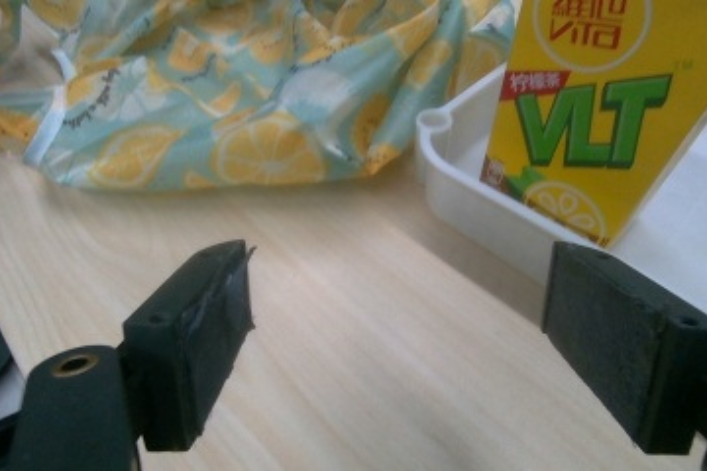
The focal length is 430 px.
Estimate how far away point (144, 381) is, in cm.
6.5
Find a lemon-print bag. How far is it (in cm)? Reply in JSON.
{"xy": [220, 93], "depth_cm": 28.1}
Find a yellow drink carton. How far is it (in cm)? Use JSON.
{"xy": [625, 65], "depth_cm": 13.2}
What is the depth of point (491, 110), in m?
0.228
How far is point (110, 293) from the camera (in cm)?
19.1
